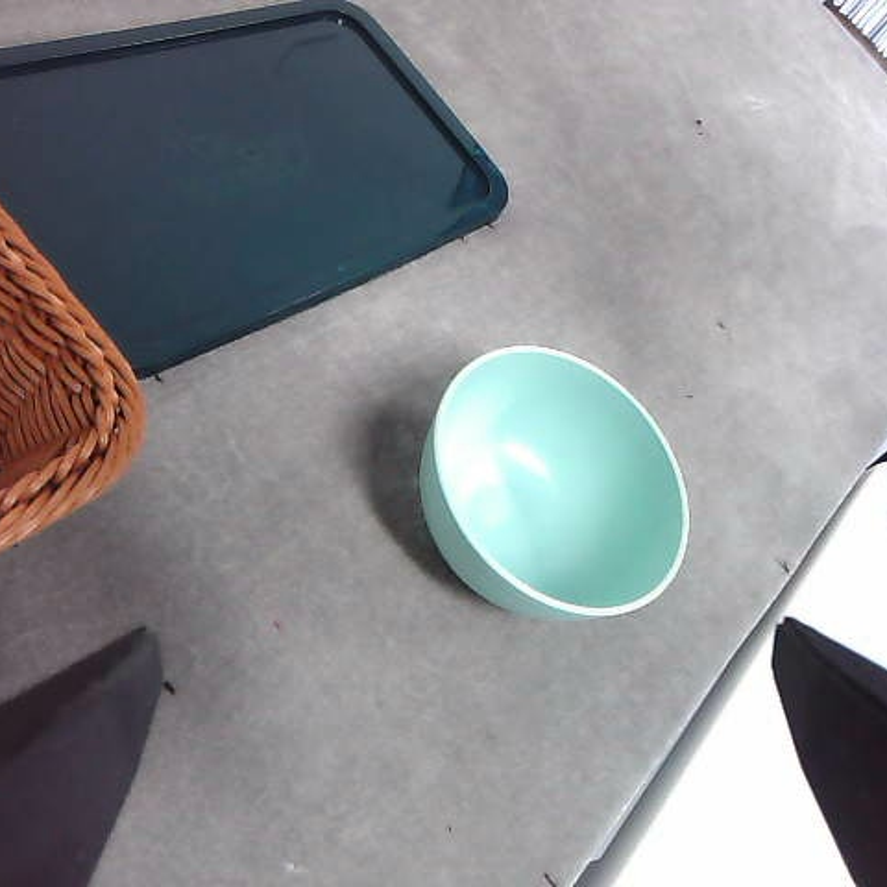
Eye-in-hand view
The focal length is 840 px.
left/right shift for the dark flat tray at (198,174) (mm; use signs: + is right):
-127
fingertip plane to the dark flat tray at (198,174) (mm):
305
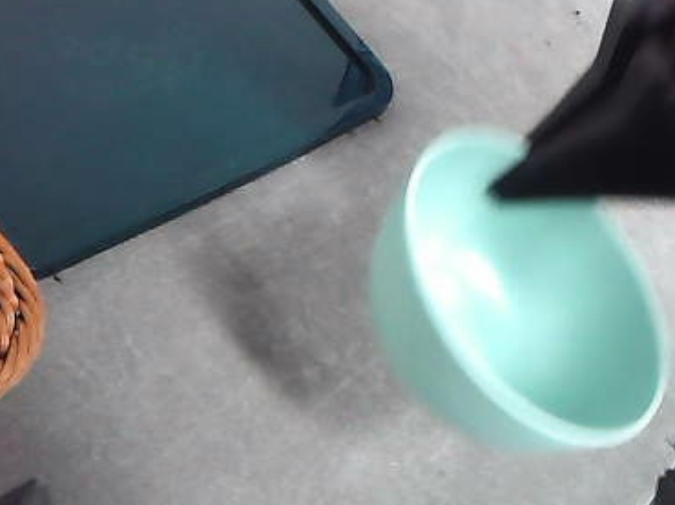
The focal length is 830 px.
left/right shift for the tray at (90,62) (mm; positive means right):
-130
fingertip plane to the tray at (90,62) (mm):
313
